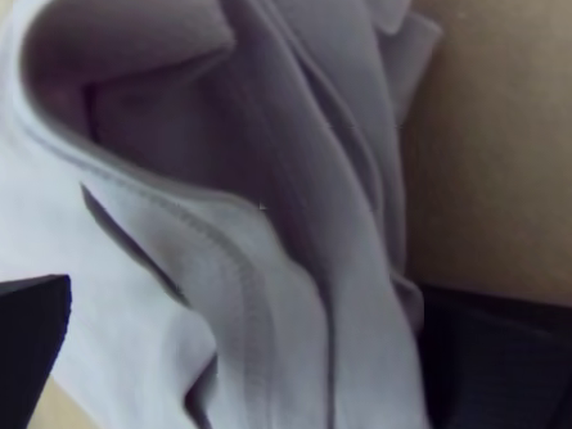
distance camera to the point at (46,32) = 6 cm
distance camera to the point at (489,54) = 9 cm
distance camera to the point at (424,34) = 9 cm
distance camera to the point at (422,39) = 9 cm
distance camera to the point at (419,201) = 10 cm
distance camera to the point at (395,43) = 9 cm
